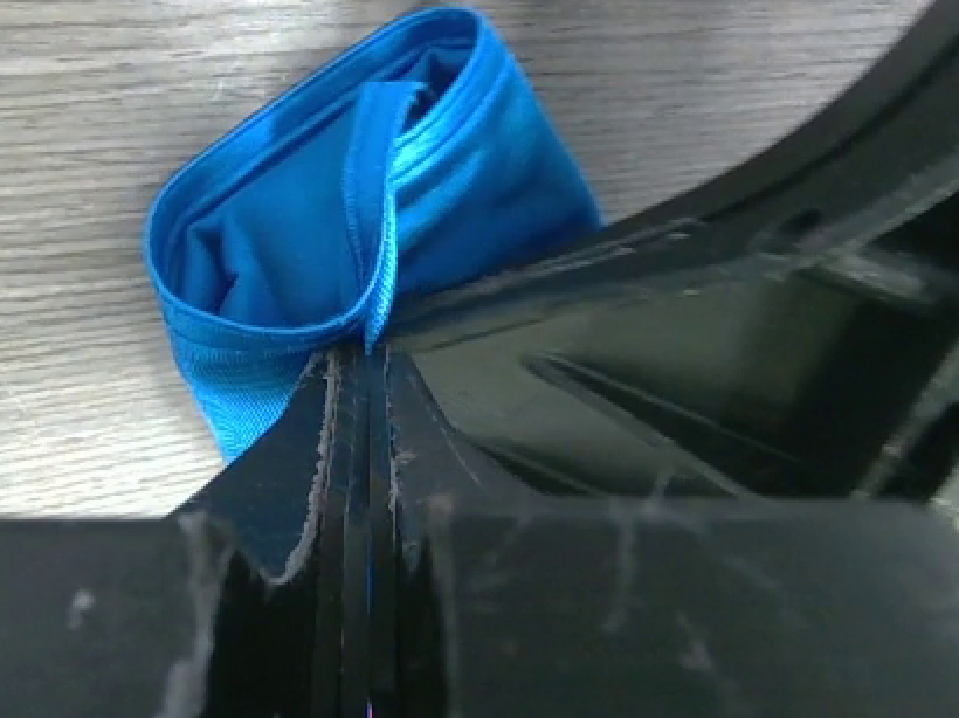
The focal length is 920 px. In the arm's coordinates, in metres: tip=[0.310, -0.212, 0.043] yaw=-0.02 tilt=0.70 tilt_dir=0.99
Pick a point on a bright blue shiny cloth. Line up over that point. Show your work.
Bright blue shiny cloth: pixel (412, 169)
Going straight down, the gripper lands at: (301, 308)
Gap right in the image ≈ 0.011 m
Gap up in the image ≈ 0.031 m
Image right, in the arm's axes = (cos(yaw), sin(yaw)) = (cos(-0.02), sin(-0.02)) = (1.000, -0.020)
Image up, in the arm's axes = (-sin(yaw), cos(yaw)) = (0.020, 1.000)
Move = gap right × image right + gap up × image up = 0.011 × (1.000, -0.020) + 0.031 × (0.020, 1.000) = (0.012, 0.031) m
New position = tip + move = (0.310, -0.212) + (0.012, 0.031) = (0.322, -0.181) m
Distance to move = √(0.012² + 0.031²) = 0.033 m
Lined up before moving (within 0.02 m)? 0.033 ≥ 0.02, so no
